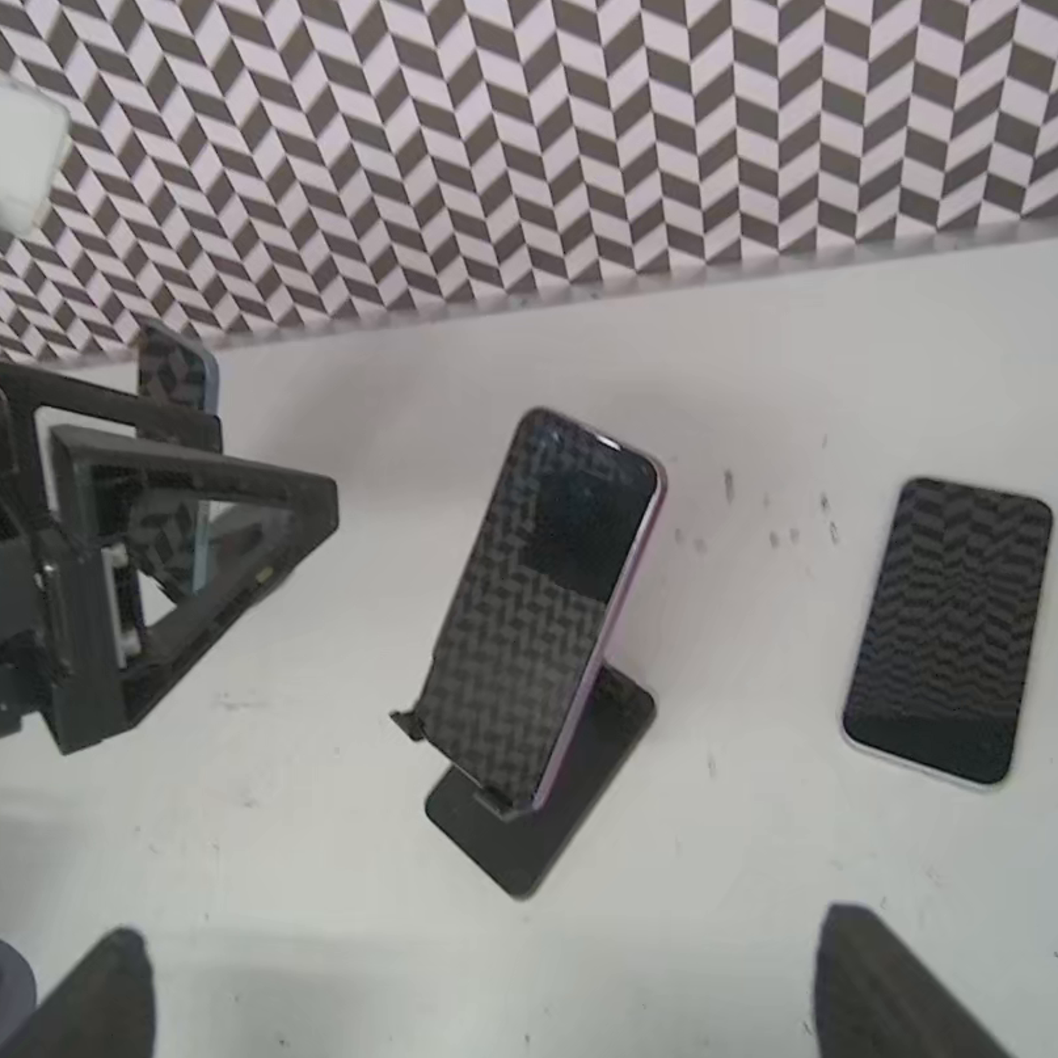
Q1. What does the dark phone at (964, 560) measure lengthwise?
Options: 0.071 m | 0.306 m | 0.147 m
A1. 0.147 m

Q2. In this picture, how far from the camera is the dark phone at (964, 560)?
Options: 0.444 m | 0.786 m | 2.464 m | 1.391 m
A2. 0.444 m

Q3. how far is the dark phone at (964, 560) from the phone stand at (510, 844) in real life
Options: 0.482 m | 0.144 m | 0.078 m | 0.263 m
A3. 0.263 m

